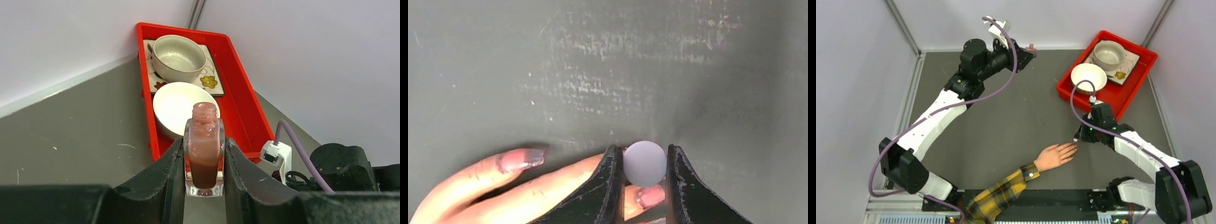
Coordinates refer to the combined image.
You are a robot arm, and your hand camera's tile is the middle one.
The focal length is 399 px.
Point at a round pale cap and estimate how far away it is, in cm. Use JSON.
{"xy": [645, 162], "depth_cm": 13.5}
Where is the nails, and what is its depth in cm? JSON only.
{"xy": [650, 197], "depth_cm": 17.5}
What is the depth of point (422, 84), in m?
0.219
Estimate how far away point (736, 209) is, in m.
0.177
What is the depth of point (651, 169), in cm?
13.6
